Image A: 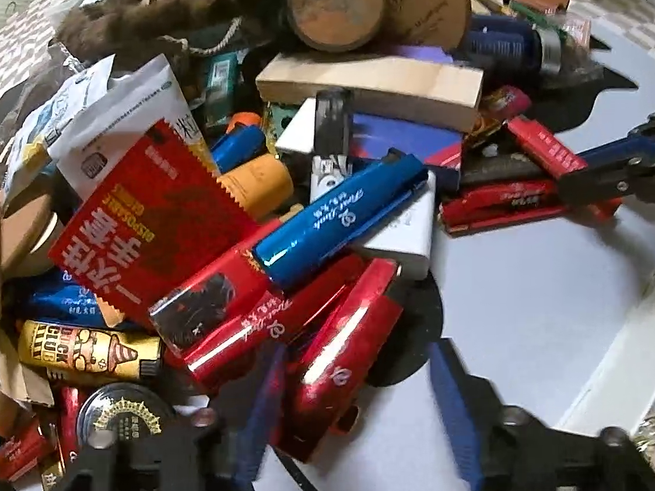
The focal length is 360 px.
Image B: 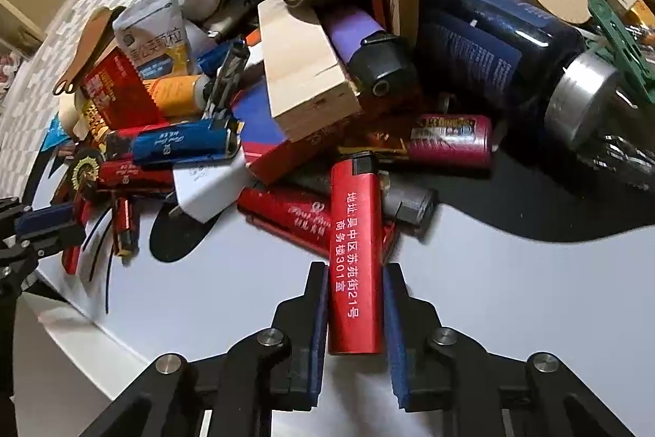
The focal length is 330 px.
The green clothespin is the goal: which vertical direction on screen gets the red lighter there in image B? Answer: up
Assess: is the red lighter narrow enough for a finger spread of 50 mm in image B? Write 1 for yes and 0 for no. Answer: 1
